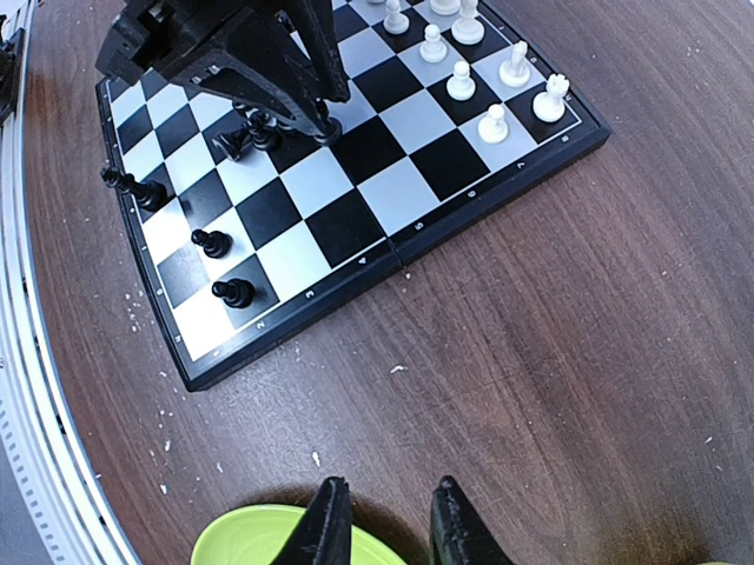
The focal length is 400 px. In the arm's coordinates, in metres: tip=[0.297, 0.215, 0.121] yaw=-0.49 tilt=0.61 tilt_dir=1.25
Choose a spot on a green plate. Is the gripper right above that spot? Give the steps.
Green plate: at (247, 536)
Spot straight below the gripper: (415, 422)
Error right in the image ~ -0.098 m
Error up in the image ~ -0.075 m
Image right, in the arm's axes = (cos(yaw), sin(yaw)) = (cos(-0.49), sin(-0.49)) = (0.882, -0.471)
Image up, in the arm's axes = (-sin(yaw), cos(yaw)) = (0.471, 0.882)
Move = error right * image right + error up * image up = -0.098 * (0.882, -0.471) + (-0.075) * (0.471, 0.882) = (-0.122, -0.020) m
New position = tip + move = (0.297, 0.215) + (-0.122, -0.020) = (0.175, 0.195) m
Length of the move = sqrt((-0.122)**2 + (-0.020)**2) = 0.124 m
Lined up (within 0.02 m)? 0.124 >= 0.02, so no
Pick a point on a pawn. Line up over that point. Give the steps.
Pawn: at (462, 87)
Spot straight below the gripper: (415, 422)
Error right in the image ~ 0.034 m
Error up in the image ~ 0.174 m
Image right, in the arm's axes = (cos(yaw), sin(yaw)) = (cos(-0.49), sin(-0.49)) = (0.882, -0.471)
Image up, in the arm's axes = (-sin(yaw), cos(yaw)) = (0.471, 0.882)
Move = error right * image right + error up * image up = 0.034 * (0.882, -0.471) + 0.174 * (0.471, 0.882) = (0.112, 0.137) m
New position = tip + move = (0.297, 0.215) + (0.112, 0.137) = (0.409, 0.352) m
Length of the move = sqrt(0.112**2 + 0.137**2) = 0.177 m
Already lined up (within 0.02 m)? 0.177 >= 0.02, so no
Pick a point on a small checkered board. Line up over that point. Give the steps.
Small checkered board: at (323, 223)
Spot straight below the gripper: (415, 422)
Error right in the image ~ -0.043 m
Error up in the image ~ 0.104 m
Image right, in the arm's axes = (cos(yaw), sin(yaw)) = (cos(-0.49), sin(-0.49)) = (0.882, -0.471)
Image up, in the arm's axes = (-sin(yaw), cos(yaw)) = (0.471, 0.882)
Move = error right * image right + error up * image up = -0.043 * (0.882, -0.471) + 0.104 * (0.471, 0.882) = (0.011, 0.112) m
New position = tip + move = (0.297, 0.215) + (0.011, 0.112) = (0.308, 0.327) m
Length of the move = sqrt(0.011**2 + 0.112**2) = 0.113 m
Already lined up (within 0.02 m)? 0.113 >= 0.02, so no
